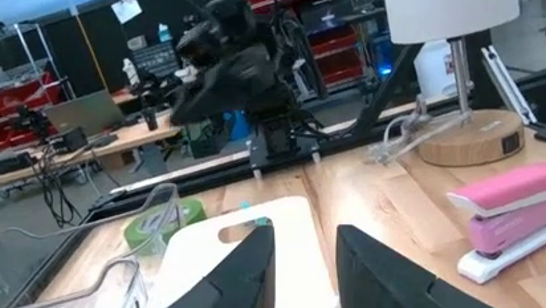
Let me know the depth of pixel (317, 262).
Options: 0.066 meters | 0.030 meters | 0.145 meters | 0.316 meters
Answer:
0.316 meters
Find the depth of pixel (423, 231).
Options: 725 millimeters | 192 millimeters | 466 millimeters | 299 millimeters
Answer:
466 millimeters
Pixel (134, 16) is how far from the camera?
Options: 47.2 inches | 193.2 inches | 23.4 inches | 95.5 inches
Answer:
193.2 inches
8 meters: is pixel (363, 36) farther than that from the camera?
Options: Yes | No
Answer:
No
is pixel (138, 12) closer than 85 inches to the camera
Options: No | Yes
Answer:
No
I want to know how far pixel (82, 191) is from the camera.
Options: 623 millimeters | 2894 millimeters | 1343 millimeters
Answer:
2894 millimeters
